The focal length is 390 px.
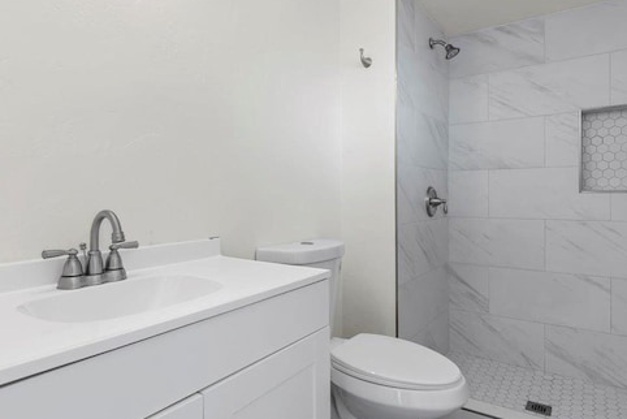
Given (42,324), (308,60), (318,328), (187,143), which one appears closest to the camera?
(42,324)

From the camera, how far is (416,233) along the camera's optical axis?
2.07m

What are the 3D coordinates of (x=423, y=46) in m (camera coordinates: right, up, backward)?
(0.60, 0.90, -2.13)

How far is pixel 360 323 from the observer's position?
1926 mm

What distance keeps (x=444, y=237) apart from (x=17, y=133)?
2.24 metres

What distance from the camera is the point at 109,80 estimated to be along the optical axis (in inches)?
39.5

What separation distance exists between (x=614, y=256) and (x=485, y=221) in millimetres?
640

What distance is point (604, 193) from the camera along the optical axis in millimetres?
2121

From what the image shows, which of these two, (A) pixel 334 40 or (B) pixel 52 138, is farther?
(A) pixel 334 40

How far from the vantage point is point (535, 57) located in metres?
2.27

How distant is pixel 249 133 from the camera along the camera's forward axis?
1.43 meters

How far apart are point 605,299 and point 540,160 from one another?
31.7 inches

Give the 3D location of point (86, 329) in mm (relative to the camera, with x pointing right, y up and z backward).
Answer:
(-349, -184, -595)

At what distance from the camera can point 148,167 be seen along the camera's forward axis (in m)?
1.10

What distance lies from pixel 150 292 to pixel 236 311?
1.12 feet

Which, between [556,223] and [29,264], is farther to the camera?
[556,223]

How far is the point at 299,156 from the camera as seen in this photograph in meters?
1.69

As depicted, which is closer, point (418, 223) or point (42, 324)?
point (42, 324)

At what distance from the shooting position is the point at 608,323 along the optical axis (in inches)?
83.4

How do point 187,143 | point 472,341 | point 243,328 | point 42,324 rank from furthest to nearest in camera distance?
1. point 472,341
2. point 187,143
3. point 243,328
4. point 42,324

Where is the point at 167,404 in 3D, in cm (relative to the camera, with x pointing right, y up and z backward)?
(-24, -32, -65)

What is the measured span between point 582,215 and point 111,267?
2.31 m

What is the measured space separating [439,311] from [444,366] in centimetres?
109
